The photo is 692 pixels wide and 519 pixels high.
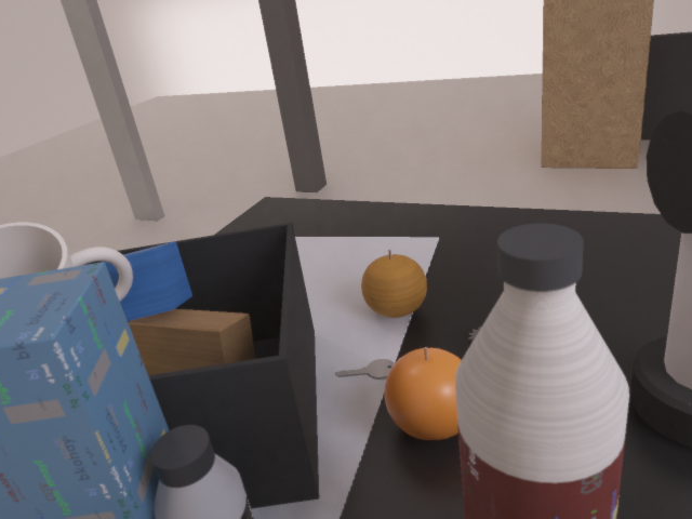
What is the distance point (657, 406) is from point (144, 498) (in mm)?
330

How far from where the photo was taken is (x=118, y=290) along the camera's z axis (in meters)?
0.44

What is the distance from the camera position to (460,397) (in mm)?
244

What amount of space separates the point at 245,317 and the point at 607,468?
27.6cm

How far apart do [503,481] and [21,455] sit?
21.4 centimetres

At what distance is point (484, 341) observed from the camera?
0.770 ft

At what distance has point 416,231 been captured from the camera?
739 mm

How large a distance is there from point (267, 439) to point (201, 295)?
8.24 inches

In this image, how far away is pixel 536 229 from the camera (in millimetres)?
224

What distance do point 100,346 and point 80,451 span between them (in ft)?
0.16

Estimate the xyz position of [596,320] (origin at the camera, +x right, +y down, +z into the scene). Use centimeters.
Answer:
(22.5, 5.5, 52.6)

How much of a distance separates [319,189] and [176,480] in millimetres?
2691

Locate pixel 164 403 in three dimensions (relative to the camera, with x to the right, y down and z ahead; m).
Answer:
(-0.110, 0.088, 0.348)

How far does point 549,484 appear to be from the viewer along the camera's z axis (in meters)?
0.23

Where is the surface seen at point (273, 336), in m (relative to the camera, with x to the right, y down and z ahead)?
(-0.072, 0.076, 0.565)

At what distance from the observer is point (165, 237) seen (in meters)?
2.70

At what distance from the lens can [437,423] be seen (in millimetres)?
397

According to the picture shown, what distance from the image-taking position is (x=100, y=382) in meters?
0.27
